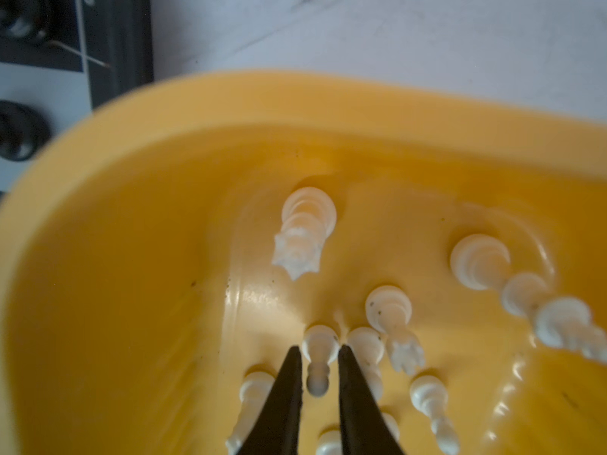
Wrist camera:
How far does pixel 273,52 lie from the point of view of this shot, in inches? Looks like 3 inches.
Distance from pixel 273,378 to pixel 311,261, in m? Around 0.08 meters, point to point.
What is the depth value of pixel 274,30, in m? About 0.08 meters from the camera.
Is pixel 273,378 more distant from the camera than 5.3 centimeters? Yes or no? yes
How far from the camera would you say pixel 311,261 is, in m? The camera is 0.06 meters from pixel 311,261.
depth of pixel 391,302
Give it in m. Estimated at 0.10 meters.
